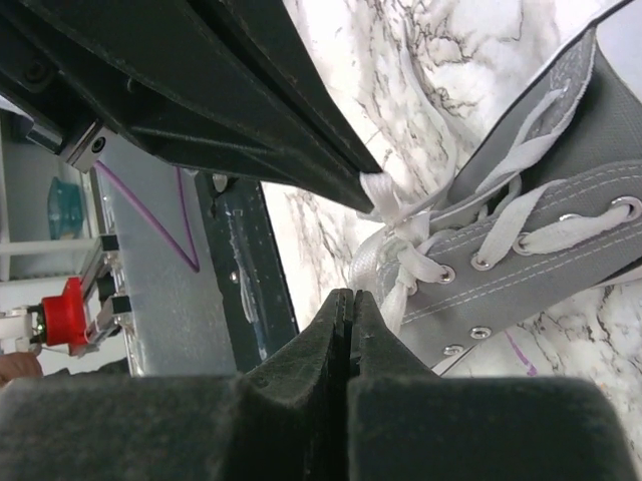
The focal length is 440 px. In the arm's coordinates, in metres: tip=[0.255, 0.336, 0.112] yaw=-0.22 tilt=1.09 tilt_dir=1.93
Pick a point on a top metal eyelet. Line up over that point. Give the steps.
Top metal eyelet: pixel (629, 200)
Where the gripper would land: (408, 289)
Error right in the image ≈ 0.070 m
Error up in the image ≈ 0.031 m
Image right, in the arm's axes = (cos(yaw), sin(yaw)) = (cos(-0.22), sin(-0.22)) = (0.976, -0.218)
Image up, in the arm's axes = (-sin(yaw), cos(yaw)) = (0.218, 0.976)
Move = error right · image right + error up · image up = 0.070 · (0.976, -0.218) + 0.031 · (0.218, 0.976) = (0.075, 0.015) m
Target = tip + move = (0.255, 0.336) + (0.075, 0.015) = (0.330, 0.351) m
Length of the move = √(0.075² + 0.015²) = 0.076 m
Lined up to begin with (within 0.02 m)? 0.076 ≥ 0.02, so no
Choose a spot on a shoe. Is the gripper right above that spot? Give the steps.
Shoe: pixel (626, 170)
Where the gripper would land: (408, 289)
Error right in the image ≈ 0.070 m
Error up in the image ≈ 0.040 m
Image right, in the arm's axes = (cos(yaw), sin(yaw)) = (cos(-0.22), sin(-0.22)) = (0.976, -0.218)
Image up, in the arm's axes = (-sin(yaw), cos(yaw)) = (0.218, 0.976)
Move = error right · image right + error up · image up = 0.070 · (0.976, -0.218) + 0.040 · (0.218, 0.976) = (0.077, 0.024) m
Target = tip + move = (0.255, 0.336) + (0.077, 0.024) = (0.332, 0.360) m
Length of the move = √(0.077² + 0.024²) = 0.081 m
Lined up (within 0.02 m)? 0.081 ≥ 0.02, so no
